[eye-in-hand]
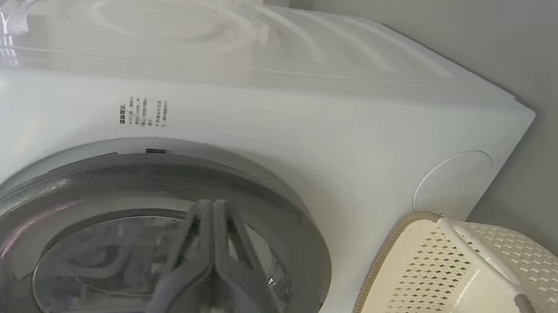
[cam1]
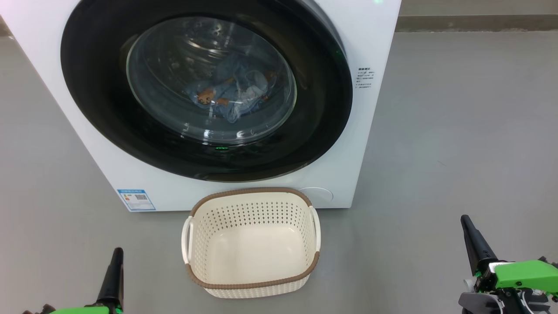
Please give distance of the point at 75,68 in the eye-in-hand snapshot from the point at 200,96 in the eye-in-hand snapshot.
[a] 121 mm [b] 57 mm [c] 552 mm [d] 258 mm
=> [a]
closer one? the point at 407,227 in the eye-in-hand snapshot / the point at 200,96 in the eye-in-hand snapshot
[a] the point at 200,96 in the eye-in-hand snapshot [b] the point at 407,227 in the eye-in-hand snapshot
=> [a]
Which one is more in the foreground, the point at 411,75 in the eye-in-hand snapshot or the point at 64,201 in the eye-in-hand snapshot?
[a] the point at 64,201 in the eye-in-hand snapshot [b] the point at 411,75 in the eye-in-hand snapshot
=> [a]
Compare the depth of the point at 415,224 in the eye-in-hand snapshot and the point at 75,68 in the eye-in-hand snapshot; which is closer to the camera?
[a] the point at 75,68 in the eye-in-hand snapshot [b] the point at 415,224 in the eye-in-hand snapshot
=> [a]
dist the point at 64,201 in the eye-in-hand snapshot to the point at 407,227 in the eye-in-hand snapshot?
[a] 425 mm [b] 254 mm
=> [a]
